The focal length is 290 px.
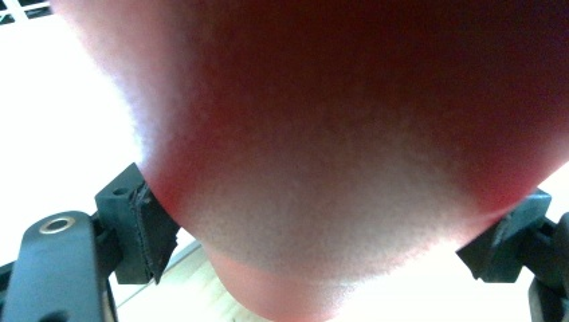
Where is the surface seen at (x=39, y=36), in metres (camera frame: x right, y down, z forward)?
(-0.258, -0.131, 0.304)

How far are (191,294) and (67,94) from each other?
21.1 centimetres

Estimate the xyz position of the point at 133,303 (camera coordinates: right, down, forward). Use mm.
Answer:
(-79, 74, 150)

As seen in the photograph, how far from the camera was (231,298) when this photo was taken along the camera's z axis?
15.6 centimetres

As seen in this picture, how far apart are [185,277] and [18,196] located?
4.89 inches

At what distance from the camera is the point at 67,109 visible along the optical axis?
239mm

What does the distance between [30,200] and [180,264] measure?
109mm

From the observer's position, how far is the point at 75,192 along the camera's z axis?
19.0 cm

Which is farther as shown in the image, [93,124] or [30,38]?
[30,38]

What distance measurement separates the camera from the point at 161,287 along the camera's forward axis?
0.157m

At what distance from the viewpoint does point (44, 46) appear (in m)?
0.295

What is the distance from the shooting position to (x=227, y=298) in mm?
156

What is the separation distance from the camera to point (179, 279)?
0.525ft

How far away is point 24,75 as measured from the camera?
0.860 feet

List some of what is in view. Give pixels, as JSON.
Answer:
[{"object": "red cup", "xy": [349, 146]}]

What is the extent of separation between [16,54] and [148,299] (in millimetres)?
289

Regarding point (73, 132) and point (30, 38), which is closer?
point (73, 132)
